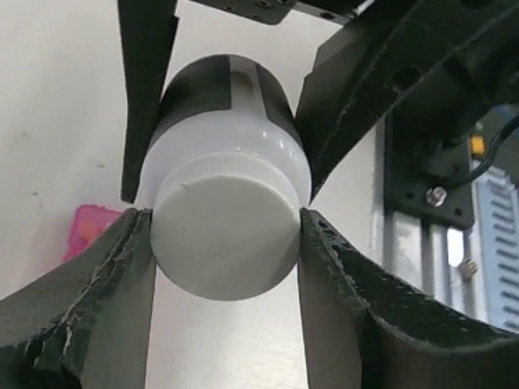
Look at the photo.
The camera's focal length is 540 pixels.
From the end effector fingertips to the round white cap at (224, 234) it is 1.3 cm.
